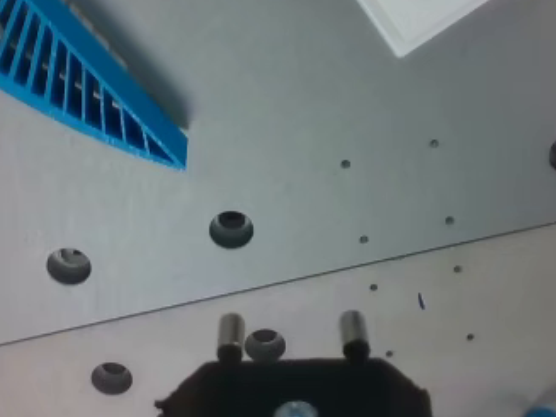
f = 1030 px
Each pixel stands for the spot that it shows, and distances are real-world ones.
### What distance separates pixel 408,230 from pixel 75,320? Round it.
Approx. 15 centimetres.

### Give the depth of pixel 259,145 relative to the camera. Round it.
Approx. 41 centimetres.

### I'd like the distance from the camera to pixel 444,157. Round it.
Approx. 41 centimetres.

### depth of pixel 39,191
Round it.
Approx. 41 centimetres.

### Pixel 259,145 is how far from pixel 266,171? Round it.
Approx. 1 centimetre.

